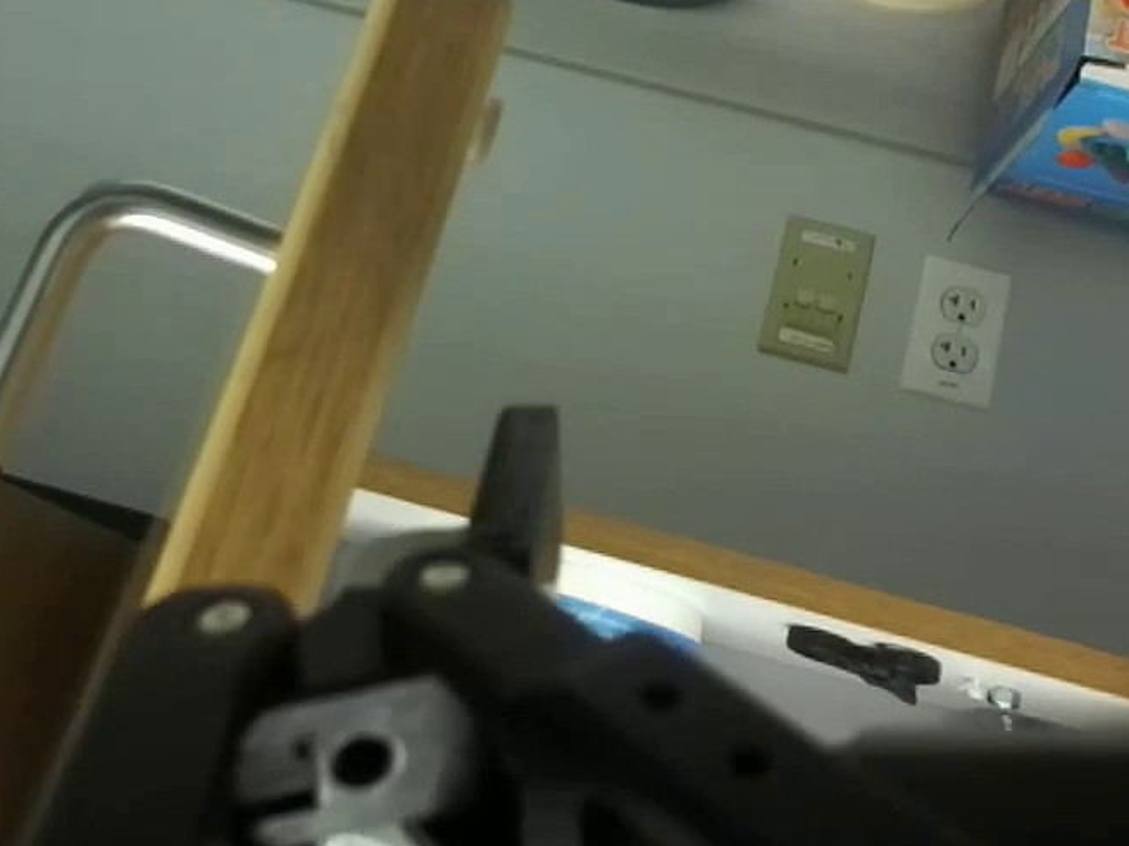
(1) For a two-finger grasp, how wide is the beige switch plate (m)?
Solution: 0.071 meters.
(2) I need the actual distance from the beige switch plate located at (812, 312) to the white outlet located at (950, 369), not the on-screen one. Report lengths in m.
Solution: 0.114 meters.
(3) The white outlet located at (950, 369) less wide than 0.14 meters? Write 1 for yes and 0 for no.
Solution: 1
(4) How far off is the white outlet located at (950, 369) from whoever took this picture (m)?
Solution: 0.974 meters.
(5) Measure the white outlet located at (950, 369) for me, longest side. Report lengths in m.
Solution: 0.109 meters.
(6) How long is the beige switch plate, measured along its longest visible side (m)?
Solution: 0.114 meters.
